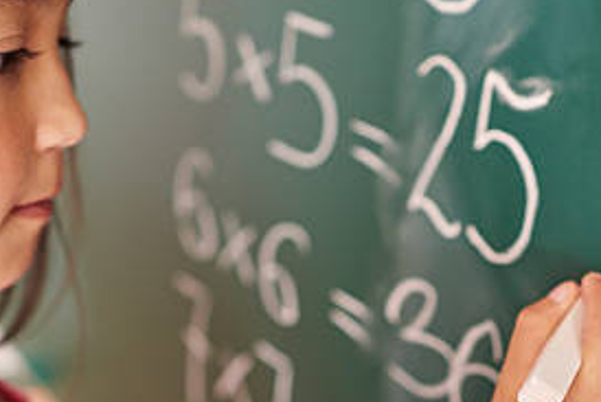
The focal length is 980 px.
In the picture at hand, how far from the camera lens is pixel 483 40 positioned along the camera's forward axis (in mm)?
572

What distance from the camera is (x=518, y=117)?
1.83 feet

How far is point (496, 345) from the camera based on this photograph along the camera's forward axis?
601 millimetres

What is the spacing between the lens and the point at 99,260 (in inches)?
46.2

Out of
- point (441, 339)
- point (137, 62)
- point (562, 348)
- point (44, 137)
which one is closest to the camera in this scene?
point (562, 348)

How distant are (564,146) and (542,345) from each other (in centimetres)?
12

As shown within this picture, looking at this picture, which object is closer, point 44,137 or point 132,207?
point 44,137

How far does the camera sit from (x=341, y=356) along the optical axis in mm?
756

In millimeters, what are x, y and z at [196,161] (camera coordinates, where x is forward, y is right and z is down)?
(922, -99, -37)

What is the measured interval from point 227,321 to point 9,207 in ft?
1.29

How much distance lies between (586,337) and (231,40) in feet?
1.50

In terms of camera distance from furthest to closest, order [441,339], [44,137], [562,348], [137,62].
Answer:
[137,62], [441,339], [44,137], [562,348]

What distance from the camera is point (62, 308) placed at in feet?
4.60

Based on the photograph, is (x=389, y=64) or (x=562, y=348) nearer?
(x=562, y=348)

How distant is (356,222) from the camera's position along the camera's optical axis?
72cm

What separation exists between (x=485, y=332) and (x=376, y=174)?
140 millimetres

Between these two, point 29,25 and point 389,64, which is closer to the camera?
point 29,25

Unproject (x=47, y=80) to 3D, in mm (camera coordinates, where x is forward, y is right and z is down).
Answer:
(538, -140, -67)

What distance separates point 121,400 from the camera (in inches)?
47.2

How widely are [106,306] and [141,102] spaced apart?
0.29 m

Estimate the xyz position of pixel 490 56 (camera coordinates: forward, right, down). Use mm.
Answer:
(569, 109, -84)

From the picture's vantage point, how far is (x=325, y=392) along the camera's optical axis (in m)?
0.78

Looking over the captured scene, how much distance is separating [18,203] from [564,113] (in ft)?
1.02
